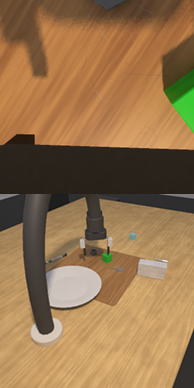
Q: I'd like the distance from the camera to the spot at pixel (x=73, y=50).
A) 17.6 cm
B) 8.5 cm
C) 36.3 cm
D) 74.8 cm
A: A
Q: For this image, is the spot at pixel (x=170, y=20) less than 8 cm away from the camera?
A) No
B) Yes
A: A
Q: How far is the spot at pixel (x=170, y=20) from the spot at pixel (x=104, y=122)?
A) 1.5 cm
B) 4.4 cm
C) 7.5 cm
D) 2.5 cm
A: C
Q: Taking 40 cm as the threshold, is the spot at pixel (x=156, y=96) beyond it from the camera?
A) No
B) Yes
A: A
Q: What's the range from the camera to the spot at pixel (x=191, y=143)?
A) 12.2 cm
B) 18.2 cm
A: B
